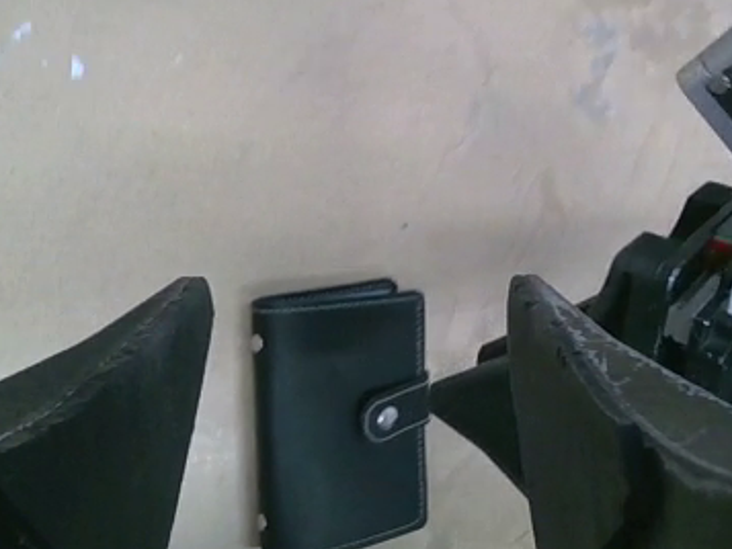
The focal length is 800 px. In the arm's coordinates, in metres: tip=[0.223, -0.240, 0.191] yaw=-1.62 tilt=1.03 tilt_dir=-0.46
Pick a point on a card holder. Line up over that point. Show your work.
Card holder: at (339, 349)
Where the gripper would land: (107, 257)
Error right in the picture ≈ 0.090 m
Error up in the picture ≈ -0.039 m
Picture right, in the arm's axes = (cos(yaw), sin(yaw)) = (cos(-1.62), sin(-1.62)) = (-0.049, -0.999)
Picture up, in the arm's axes = (-sin(yaw), cos(yaw)) = (0.999, -0.049)
Move = error right × picture right + error up × picture up = 0.090 × (-0.049, -0.999) + (-0.039) × (0.999, -0.049) = (-0.043, -0.088) m
New position = tip + move = (0.223, -0.240) + (-0.043, -0.088) = (0.180, -0.328) m
Length of the move = √((-0.043)² + (-0.088)²) = 0.098 m
Lined up before moving (within 0.02 m)? 0.098 ≥ 0.02, so no
